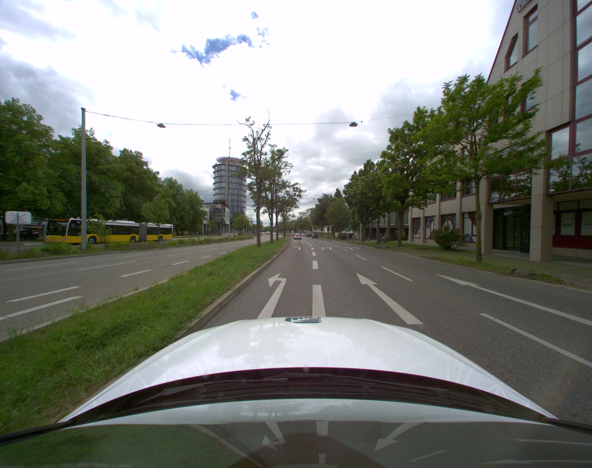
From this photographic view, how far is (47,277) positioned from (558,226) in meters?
26.1

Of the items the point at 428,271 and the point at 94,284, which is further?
the point at 428,271

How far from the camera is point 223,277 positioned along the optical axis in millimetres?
5908

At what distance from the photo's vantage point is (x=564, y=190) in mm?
10732

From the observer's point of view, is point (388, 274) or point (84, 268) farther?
point (84, 268)

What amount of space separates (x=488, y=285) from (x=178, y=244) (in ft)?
99.7

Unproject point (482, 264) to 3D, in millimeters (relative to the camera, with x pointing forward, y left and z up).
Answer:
(9536, -7871, -1358)

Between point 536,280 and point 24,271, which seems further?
point 24,271

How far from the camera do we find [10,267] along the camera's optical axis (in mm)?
10143

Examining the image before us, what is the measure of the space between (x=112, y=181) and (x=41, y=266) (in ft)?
90.3

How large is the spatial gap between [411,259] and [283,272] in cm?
850

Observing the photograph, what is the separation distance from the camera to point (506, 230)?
18041mm

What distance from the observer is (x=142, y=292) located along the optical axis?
4.84m

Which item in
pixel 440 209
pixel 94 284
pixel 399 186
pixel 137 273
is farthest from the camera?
pixel 440 209

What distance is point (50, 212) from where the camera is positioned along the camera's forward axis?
24570 millimetres

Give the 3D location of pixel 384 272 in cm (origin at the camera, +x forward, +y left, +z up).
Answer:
(853, -327, -150)

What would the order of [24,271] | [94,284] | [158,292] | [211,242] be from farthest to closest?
[211,242] → [24,271] → [94,284] → [158,292]

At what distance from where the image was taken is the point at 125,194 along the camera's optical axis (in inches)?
1402

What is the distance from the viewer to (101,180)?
2946 cm

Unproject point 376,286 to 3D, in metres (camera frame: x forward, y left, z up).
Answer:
(6.17, -2.12, -1.47)

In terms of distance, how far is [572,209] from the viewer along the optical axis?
13311 millimetres

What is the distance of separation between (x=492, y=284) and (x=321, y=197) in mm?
52970

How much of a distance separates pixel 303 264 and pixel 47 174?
31.7 metres
